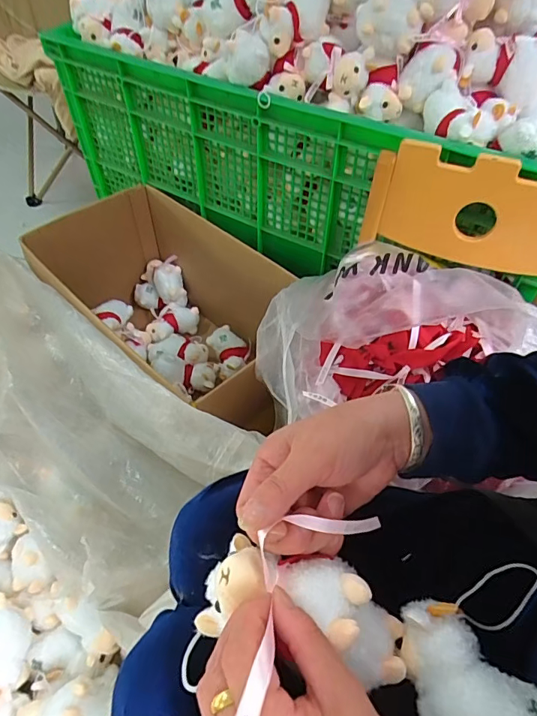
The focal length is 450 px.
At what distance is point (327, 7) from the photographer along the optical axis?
0.668 metres

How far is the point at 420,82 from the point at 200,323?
0.687 metres

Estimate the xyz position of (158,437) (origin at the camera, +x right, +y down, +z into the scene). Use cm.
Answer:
(-16.1, 11.6, 66.3)

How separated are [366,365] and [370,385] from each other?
0.031 meters

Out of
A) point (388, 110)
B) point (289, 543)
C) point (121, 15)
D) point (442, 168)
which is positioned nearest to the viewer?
point (289, 543)

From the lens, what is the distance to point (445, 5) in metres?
0.591

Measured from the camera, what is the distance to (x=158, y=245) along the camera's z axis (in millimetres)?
1061

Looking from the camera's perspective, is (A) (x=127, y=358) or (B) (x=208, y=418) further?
(A) (x=127, y=358)

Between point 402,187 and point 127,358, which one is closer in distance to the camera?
point 402,187

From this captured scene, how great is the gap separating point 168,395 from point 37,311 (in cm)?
37.9

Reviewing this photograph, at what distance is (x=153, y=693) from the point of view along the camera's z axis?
0.892ft

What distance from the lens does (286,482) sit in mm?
270

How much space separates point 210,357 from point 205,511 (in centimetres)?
69.9

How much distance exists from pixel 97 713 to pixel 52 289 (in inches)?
24.29

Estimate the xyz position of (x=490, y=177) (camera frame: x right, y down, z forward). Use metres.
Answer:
(0.265, -0.215, 0.539)

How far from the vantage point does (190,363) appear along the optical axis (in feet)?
3.140

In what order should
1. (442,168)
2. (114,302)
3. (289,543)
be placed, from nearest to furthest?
(289,543) < (442,168) < (114,302)

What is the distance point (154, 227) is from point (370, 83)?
565 mm

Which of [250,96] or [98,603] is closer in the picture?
[98,603]

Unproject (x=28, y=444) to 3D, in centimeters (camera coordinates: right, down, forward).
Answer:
(-39.5, 14.2, 74.5)

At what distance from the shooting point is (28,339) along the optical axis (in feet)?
2.676

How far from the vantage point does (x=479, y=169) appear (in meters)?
0.543

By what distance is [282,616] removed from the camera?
0.249 meters
